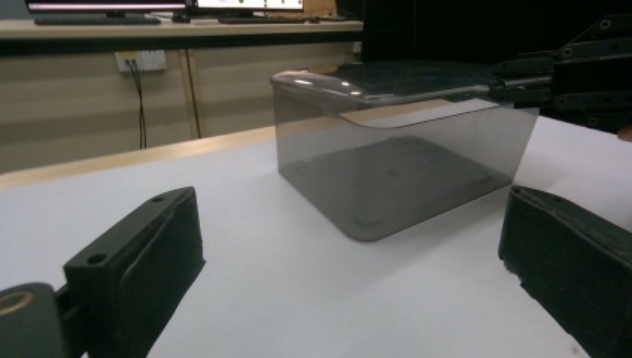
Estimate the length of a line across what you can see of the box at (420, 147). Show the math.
Actual size ~ 25.5 cm
Edge pixels: (277, 158), (528, 139)
Size in pixels = sqrt((528 - 277)**2 + (158 - 139)**2) = 252 px
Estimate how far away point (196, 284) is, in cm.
22.1
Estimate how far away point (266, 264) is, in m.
0.239
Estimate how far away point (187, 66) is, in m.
1.354
